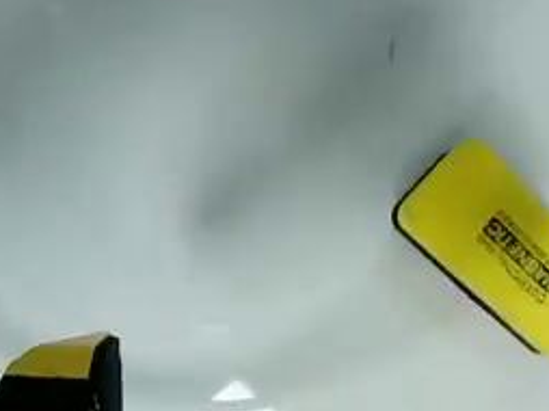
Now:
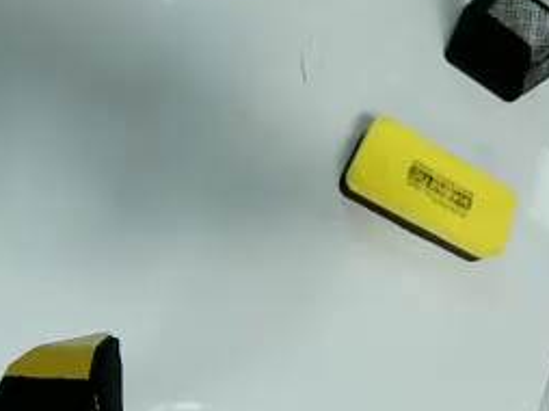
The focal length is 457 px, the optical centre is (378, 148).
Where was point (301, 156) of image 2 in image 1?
[365, 165]
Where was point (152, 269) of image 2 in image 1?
[135, 250]
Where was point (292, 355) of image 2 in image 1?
[266, 400]
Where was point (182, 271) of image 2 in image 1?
[168, 263]
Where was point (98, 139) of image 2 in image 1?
[119, 83]
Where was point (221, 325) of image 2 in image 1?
[194, 339]
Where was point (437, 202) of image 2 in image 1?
[512, 274]
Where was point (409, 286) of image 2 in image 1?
[443, 364]
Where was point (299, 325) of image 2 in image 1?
[286, 369]
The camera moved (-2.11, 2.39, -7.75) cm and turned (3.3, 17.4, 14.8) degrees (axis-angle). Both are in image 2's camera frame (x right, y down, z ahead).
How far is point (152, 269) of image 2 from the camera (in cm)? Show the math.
In image 1: (135, 250)
Lens distortion: too large to triangulate
Estimated depth ≈ 21.7 cm
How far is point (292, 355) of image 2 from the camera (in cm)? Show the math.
In image 1: (266, 400)
Lens distortion: too large to triangulate
Estimated depth ≈ 23.0 cm
